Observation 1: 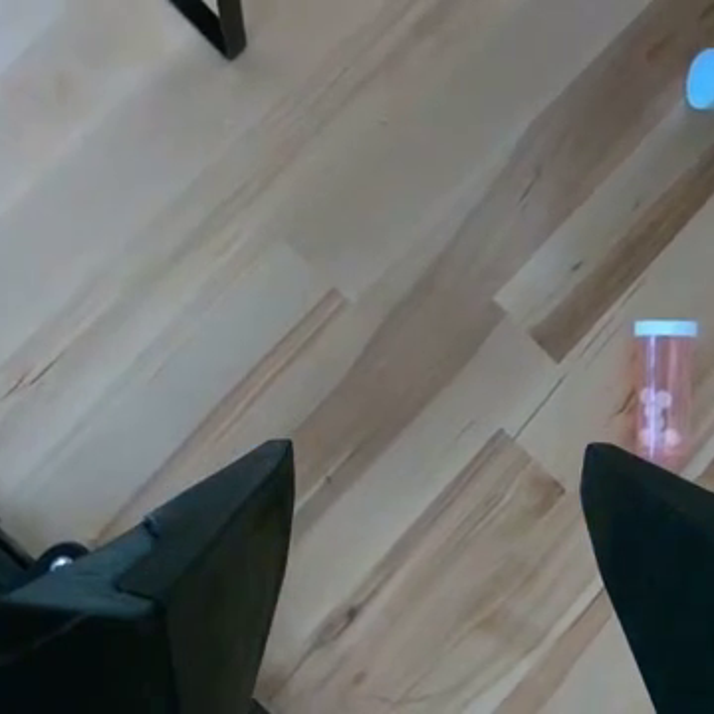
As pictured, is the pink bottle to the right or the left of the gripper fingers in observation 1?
Right
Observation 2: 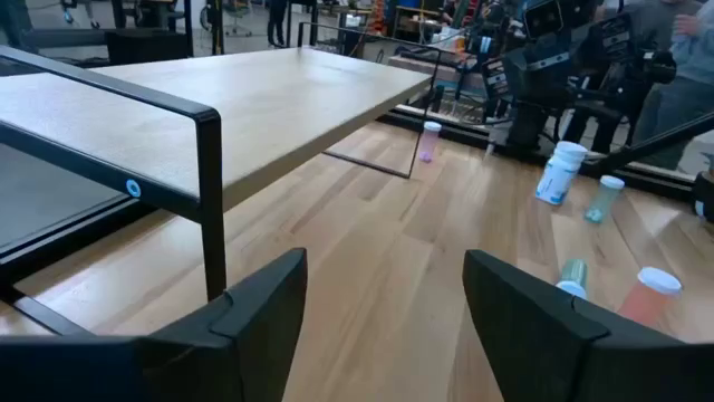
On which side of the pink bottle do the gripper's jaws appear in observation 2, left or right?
Left
